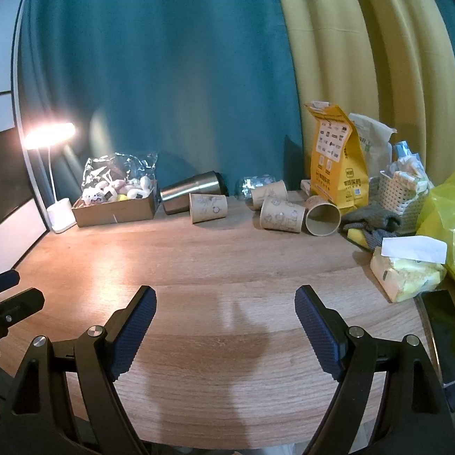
The distance from the camera to the cup at [281, 215] comes out to 41 centimetres.
The cup at [281, 215] measures 8 centimetres across.
